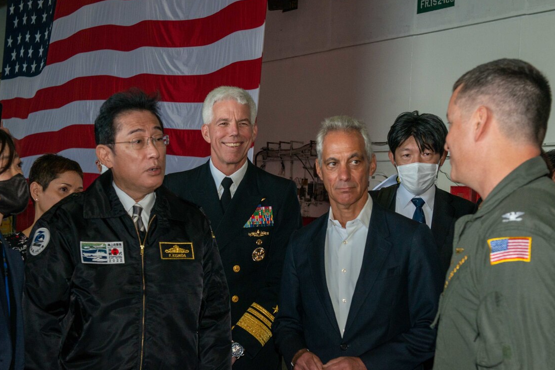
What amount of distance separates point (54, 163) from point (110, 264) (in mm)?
1825

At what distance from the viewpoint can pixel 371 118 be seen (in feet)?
35.3

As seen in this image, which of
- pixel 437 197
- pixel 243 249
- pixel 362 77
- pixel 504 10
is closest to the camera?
pixel 243 249

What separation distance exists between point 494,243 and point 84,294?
133 centimetres

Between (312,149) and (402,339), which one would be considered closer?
(402,339)

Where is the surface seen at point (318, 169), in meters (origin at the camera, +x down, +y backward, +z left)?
(-0.06, -2.44, -0.17)

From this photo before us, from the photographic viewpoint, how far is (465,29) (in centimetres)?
938

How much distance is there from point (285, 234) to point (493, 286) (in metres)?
1.48

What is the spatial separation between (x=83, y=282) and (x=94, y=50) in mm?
4876

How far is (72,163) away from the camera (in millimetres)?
3675

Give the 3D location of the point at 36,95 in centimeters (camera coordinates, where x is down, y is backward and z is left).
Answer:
(-106, -703, 285)

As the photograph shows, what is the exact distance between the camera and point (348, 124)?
2349 mm

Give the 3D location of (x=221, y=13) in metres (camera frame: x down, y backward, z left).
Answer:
(-1.48, -5.16, 0.48)

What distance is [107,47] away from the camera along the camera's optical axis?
20.2 ft

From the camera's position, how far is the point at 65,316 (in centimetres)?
200

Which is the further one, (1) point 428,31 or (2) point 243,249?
(1) point 428,31

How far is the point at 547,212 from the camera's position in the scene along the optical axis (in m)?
1.27

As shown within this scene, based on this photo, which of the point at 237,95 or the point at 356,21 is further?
the point at 356,21

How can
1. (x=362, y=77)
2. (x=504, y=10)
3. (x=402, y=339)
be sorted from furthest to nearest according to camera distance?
1. (x=362, y=77)
2. (x=504, y=10)
3. (x=402, y=339)

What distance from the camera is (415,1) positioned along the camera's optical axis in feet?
33.0

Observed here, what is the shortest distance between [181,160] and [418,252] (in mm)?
3346

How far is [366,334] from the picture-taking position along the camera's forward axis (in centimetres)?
213

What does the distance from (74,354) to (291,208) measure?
1.17 m
